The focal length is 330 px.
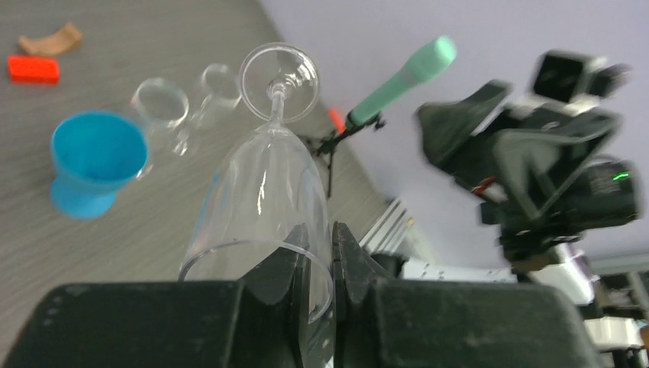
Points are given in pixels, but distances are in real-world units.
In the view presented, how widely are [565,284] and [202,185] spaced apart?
0.572 m

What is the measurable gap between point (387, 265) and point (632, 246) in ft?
1.679

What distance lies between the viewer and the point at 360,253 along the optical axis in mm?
101

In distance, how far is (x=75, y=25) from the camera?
1.723 feet

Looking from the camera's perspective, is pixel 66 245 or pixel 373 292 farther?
pixel 66 245

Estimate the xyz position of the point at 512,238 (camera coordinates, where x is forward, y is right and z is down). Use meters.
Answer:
(0.377, 0.215, 0.061)

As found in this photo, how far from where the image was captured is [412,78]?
18.30 inches

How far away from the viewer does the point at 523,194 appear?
230 millimetres

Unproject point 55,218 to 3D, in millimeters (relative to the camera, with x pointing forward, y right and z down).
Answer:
(429, -353, 44)

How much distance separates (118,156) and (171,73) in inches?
10.88

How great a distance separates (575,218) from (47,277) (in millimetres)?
600

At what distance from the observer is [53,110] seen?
46.8 centimetres

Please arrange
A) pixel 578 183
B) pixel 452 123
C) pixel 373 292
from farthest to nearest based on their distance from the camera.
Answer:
pixel 578 183, pixel 452 123, pixel 373 292

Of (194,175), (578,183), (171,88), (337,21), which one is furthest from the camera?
(337,21)

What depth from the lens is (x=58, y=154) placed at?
13.18 inches

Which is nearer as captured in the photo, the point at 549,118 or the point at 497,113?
the point at 549,118

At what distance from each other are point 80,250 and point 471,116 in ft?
1.632

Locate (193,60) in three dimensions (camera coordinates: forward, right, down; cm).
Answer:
(64.8, -25.9, -24.5)

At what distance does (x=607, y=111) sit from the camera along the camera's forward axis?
0.576 meters

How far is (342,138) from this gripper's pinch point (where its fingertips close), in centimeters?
56.2

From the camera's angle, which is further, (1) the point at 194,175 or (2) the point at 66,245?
(1) the point at 194,175

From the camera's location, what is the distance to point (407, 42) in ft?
2.347

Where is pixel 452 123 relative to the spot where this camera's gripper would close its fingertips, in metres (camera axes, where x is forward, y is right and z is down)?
(0.124, 0.109, -0.069)

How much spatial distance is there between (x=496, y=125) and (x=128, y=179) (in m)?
0.376

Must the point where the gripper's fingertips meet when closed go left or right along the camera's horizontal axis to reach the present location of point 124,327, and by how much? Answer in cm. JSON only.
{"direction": "left", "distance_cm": 1.6}

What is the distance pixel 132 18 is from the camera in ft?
1.948

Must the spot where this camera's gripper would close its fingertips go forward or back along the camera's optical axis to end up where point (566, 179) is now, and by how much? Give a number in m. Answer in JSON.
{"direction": "forward", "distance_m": 0.095}
